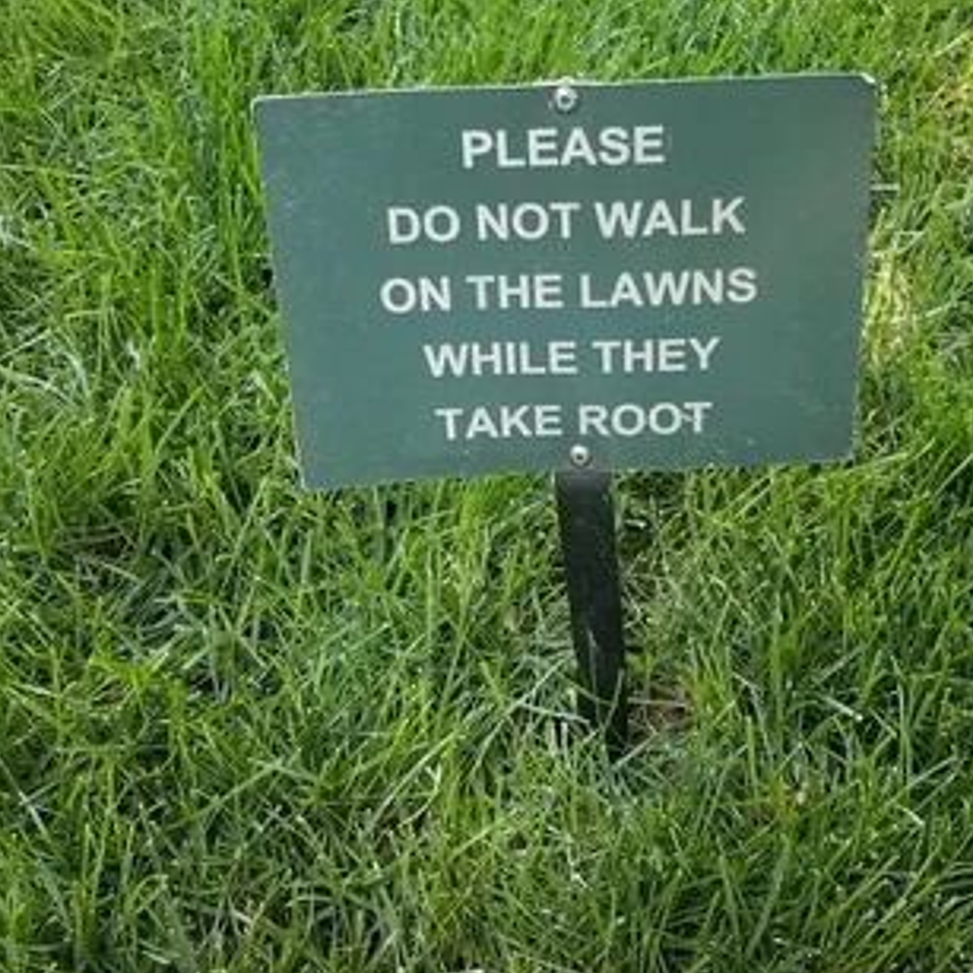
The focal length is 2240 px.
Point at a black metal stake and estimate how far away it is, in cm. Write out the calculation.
Location: (594, 600)
Endpoints: (581, 470), (610, 752)
Apparent span = sqrt((610 - 581)^2 + (752 - 470)^2) = 283 px
Real span ≈ 15.0 cm
Distance = focal length * real span / apparent span = 2240 * 15.0 / 283 = 118.7 cm
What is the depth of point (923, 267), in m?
1.490
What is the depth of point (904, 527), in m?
1.319
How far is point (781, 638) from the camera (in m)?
1.246
